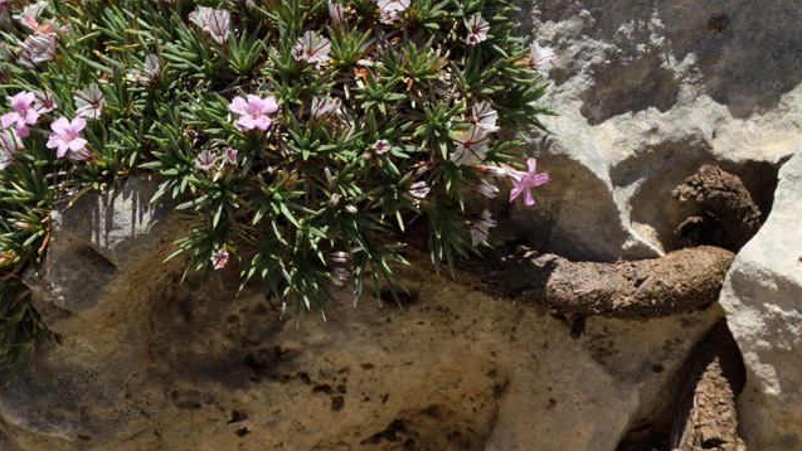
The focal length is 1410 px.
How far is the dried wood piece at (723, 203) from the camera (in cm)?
370.3
